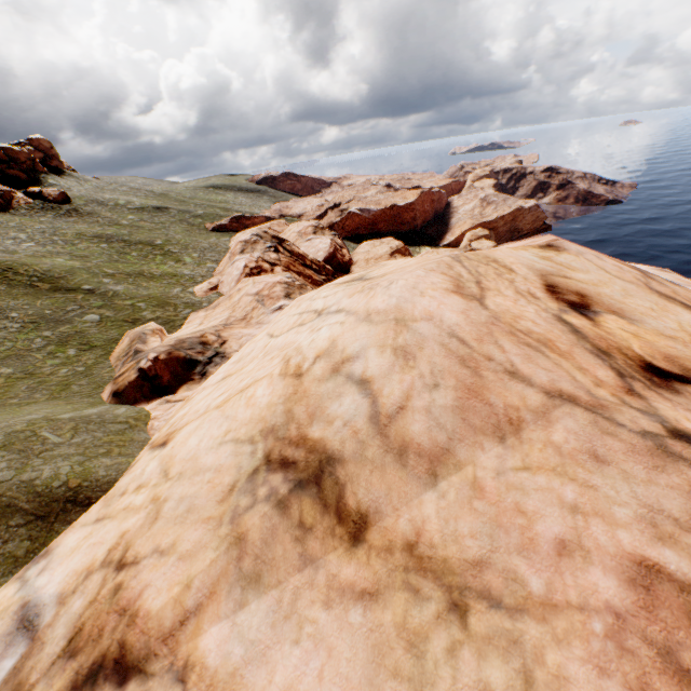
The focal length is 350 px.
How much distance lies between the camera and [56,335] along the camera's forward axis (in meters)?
28.3

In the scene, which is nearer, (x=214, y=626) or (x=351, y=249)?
(x=214, y=626)

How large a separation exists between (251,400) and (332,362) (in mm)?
1200

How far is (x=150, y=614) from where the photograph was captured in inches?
112

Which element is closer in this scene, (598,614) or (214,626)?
(598,614)

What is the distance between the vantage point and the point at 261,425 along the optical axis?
4.15 meters

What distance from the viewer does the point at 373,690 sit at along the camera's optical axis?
7.39 feet

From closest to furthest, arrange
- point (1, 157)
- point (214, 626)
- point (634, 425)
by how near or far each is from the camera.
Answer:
point (214, 626), point (634, 425), point (1, 157)

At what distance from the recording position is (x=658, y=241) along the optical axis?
2635 inches

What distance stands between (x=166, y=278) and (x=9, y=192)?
3732 cm

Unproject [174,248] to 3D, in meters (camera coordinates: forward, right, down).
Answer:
(52.62, -26.07, -14.72)

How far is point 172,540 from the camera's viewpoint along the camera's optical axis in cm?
338

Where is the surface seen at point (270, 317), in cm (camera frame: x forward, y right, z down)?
(2888, -627, -230)

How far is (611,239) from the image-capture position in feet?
233

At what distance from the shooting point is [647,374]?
13.4ft

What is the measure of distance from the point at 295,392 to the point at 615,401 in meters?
3.50

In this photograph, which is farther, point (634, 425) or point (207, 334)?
point (207, 334)

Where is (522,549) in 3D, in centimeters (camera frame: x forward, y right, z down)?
(263, 134, 155)

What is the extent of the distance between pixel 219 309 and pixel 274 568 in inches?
1291

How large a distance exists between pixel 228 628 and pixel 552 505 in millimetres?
2763

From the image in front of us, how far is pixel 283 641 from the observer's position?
101 inches

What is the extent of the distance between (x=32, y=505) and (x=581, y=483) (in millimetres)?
17688

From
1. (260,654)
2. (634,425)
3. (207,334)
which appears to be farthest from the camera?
(207,334)
